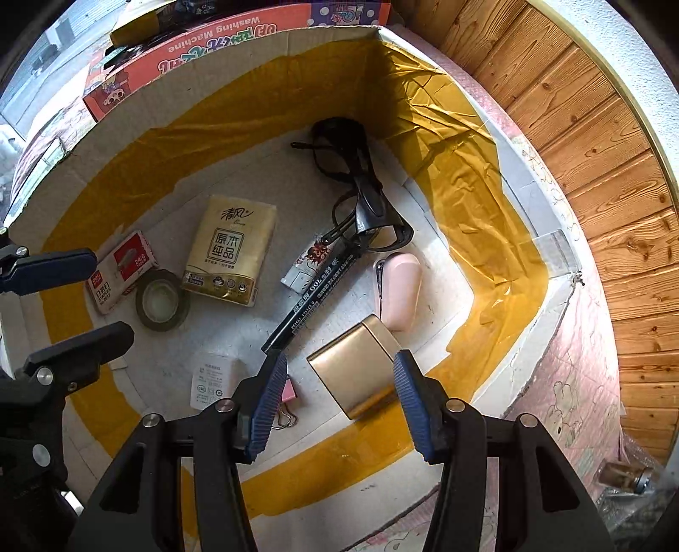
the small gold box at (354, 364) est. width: 1.9 in
